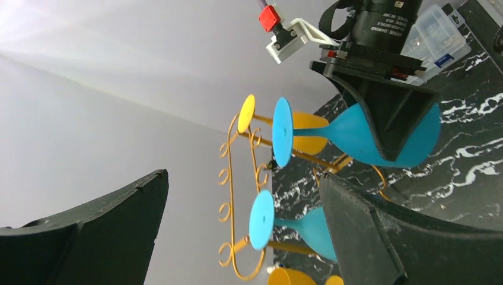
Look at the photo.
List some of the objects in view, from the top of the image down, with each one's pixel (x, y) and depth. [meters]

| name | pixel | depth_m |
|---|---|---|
| clear plastic container | [435, 39] | 0.515 |
| yellow wine glass | [309, 145] | 0.513 |

